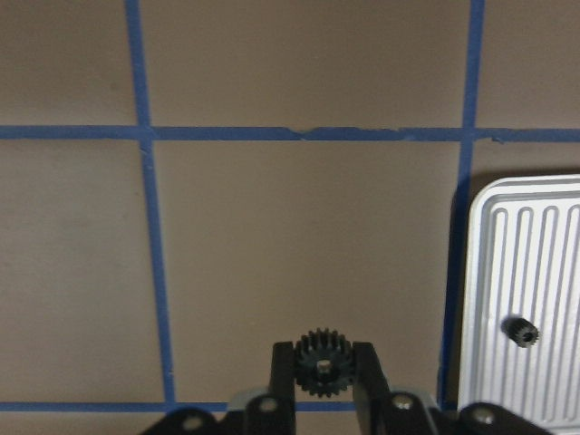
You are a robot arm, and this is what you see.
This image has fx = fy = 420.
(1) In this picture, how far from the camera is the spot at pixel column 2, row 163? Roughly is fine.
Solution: about 0.32 m
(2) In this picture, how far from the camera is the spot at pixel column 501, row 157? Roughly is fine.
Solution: about 0.32 m
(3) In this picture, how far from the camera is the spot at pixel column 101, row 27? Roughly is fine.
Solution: about 0.29 m
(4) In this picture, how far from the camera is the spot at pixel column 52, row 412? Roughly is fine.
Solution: about 0.38 m
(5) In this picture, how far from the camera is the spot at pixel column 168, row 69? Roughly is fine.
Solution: about 0.30 m
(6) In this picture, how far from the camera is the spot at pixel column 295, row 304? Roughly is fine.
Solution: about 0.35 m
